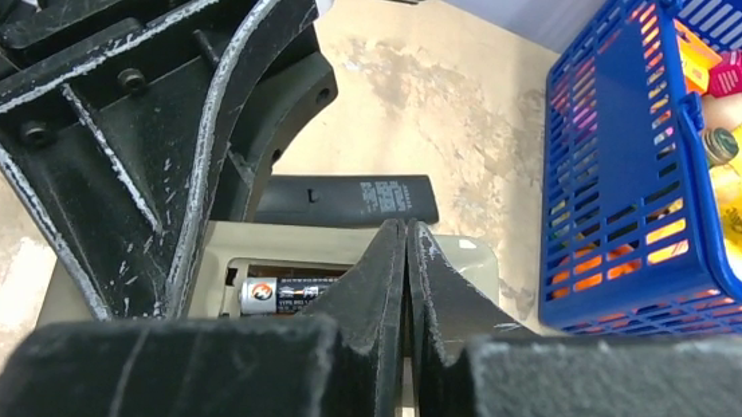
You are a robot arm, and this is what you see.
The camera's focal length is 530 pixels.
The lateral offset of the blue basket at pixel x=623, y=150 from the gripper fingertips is 7 inches to the right.
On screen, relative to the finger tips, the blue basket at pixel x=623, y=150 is higher.
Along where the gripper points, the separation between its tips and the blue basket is 8 inches.
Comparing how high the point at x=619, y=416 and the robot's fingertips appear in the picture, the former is lower.
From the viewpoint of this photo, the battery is 6 inches away.
